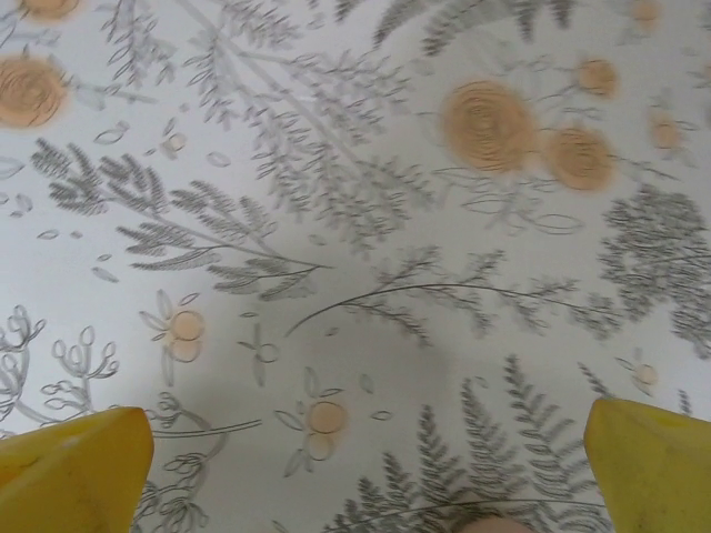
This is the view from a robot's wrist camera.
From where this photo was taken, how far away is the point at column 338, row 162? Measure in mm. Depth: 166mm.
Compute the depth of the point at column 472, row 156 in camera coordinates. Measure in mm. Around 174mm.
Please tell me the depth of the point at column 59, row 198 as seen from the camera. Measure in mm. Around 151mm.
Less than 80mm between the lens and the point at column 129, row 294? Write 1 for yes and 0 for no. 0
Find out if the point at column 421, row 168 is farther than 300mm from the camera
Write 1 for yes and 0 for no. 0
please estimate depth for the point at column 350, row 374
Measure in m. 0.155m or so.
